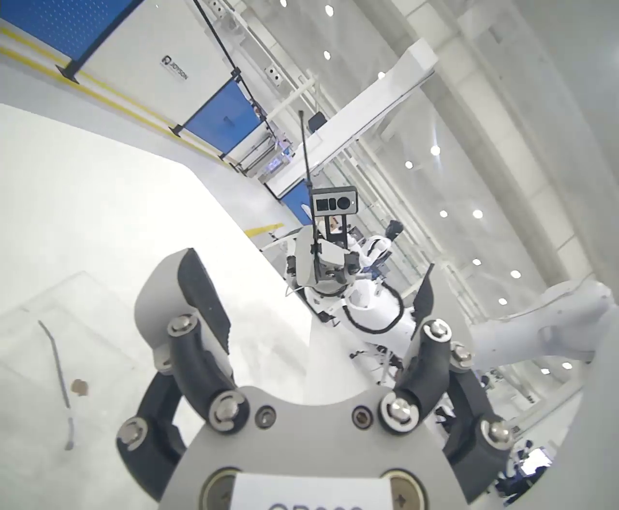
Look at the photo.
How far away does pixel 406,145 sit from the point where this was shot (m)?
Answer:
4.71
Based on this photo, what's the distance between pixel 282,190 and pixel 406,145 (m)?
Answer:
2.70
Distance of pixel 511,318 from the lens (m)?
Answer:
0.42
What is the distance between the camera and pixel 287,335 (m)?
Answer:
0.49
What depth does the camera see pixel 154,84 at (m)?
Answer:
2.17
